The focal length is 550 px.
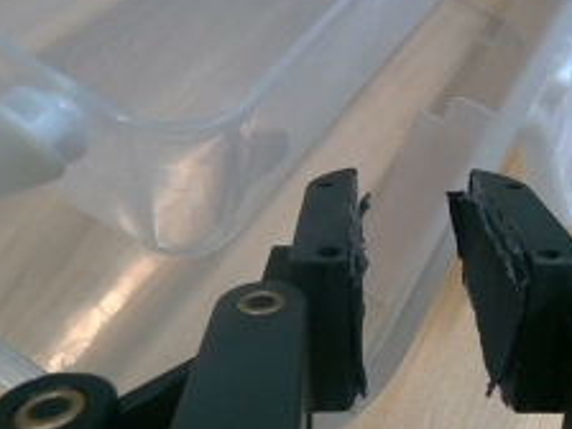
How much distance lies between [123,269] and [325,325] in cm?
13.9

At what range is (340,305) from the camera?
0.272ft

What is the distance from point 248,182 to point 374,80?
3.91 inches

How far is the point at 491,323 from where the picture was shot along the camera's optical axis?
9.1cm

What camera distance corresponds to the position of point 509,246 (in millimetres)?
84

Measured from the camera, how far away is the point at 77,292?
0.662 ft

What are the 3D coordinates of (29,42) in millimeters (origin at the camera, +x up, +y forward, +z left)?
(78, 271, 114)

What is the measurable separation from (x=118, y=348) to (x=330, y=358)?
12.4 cm

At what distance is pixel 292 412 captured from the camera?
5.7 cm

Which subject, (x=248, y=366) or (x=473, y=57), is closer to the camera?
(x=248, y=366)

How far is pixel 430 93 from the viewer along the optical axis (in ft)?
0.918

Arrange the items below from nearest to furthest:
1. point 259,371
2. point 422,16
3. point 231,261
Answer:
1. point 259,371
2. point 231,261
3. point 422,16

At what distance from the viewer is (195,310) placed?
201mm

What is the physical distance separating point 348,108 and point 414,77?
0.046 m

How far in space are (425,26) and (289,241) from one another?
0.170 m

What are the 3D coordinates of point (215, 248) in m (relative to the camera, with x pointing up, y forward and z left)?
(-0.013, 0.215, 0.025)

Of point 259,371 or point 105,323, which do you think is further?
point 105,323

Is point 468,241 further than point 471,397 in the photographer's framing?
No

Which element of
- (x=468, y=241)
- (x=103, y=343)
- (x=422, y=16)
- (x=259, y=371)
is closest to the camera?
(x=259, y=371)

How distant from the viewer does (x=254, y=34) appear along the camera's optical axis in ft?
0.954

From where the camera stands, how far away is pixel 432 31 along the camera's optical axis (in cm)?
31.1

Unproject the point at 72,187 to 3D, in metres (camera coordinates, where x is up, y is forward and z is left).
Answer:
(0.010, 0.215, 0.076)

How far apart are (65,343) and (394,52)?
0.211m
